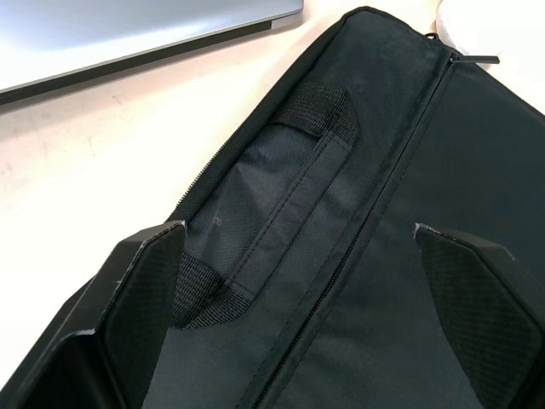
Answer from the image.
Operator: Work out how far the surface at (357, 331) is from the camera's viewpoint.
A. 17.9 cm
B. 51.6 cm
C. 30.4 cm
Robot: A. 17.9 cm
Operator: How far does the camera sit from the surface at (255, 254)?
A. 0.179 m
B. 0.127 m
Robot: A. 0.179 m
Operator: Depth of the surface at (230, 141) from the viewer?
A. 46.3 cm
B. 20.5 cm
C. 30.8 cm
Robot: B. 20.5 cm
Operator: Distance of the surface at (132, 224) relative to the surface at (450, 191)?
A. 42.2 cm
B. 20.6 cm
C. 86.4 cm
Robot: B. 20.6 cm
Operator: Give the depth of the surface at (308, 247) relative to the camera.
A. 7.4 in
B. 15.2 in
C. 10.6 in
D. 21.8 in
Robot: A. 7.4 in
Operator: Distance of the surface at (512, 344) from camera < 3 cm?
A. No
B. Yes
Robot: A. No
